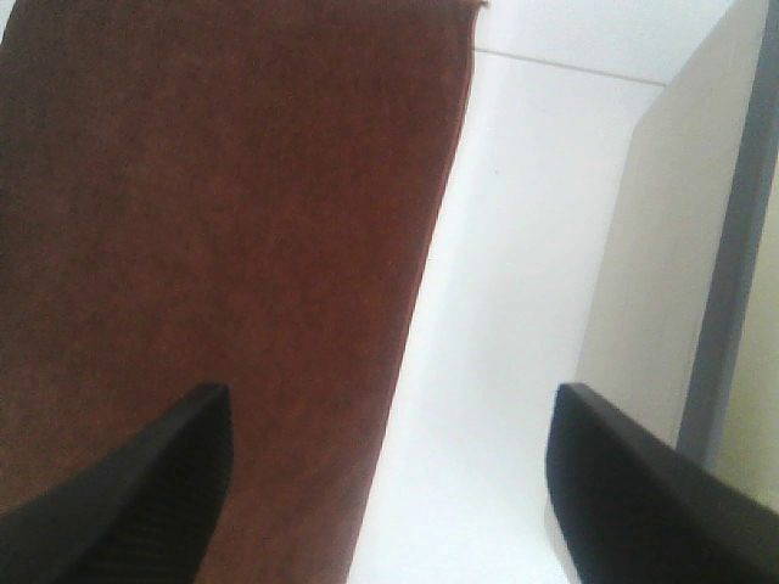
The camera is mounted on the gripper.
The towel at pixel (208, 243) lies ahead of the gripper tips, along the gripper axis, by 28.1 cm.
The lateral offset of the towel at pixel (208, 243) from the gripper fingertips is 11.3 cm left.
